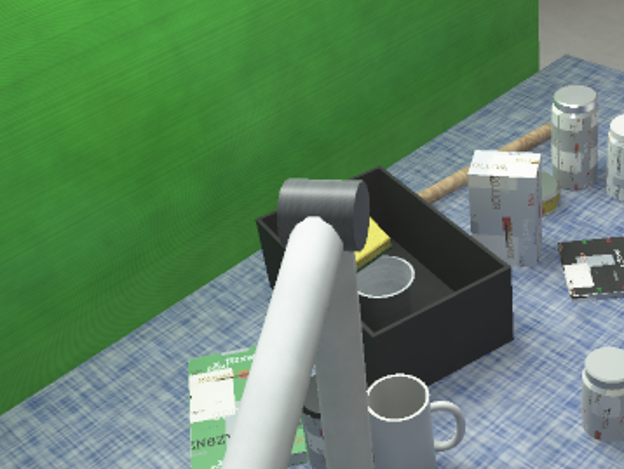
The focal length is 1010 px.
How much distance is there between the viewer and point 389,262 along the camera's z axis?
1.322 m

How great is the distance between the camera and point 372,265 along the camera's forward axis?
132.6 cm

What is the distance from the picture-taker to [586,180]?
1.507m

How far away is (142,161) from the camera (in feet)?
4.610

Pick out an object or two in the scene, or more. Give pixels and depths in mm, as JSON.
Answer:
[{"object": "box", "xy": [508, 204], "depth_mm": 1341}, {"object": "cup", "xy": [382, 283], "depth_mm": 1339}]

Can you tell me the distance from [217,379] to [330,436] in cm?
43.8

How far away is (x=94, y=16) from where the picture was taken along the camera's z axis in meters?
1.275

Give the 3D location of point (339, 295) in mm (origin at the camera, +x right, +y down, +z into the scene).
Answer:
(21, 48, 797)

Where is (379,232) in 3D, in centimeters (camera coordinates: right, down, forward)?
(8.6, -0.2, 129.9)

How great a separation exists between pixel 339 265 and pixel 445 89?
1089 mm

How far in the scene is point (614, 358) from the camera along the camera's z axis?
1093 mm

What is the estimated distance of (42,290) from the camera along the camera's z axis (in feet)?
4.513

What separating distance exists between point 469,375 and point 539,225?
26.4 cm

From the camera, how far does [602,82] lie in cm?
177.6
